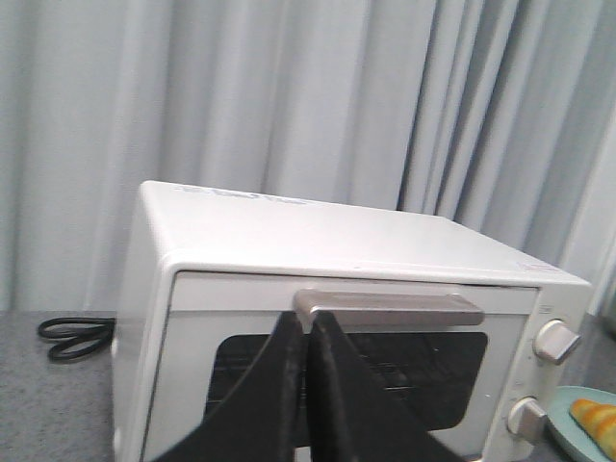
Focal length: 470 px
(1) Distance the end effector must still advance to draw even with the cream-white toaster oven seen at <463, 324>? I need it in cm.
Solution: 17.4 cm
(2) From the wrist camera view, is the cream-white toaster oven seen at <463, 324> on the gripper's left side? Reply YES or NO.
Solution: NO
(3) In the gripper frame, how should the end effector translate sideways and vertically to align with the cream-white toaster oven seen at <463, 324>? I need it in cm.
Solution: 10.6 cm to the right, 11.1 cm down
